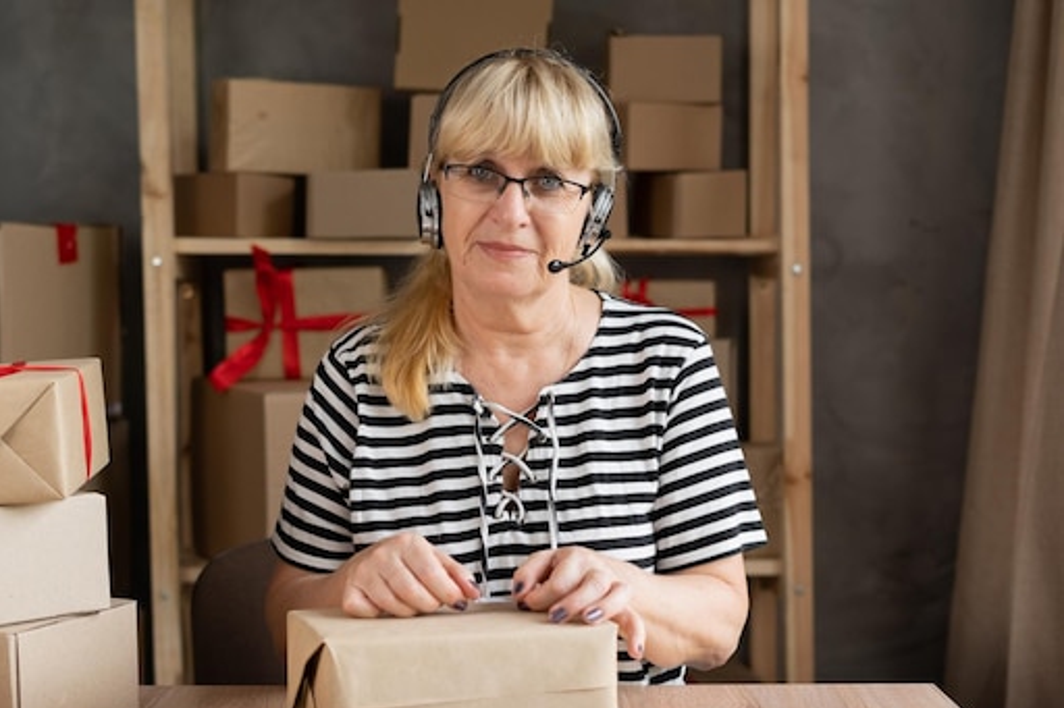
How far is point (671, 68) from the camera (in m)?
3.043
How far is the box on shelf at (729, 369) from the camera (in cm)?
306.6
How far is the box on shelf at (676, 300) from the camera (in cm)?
319.1
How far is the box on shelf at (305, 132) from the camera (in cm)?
305.3
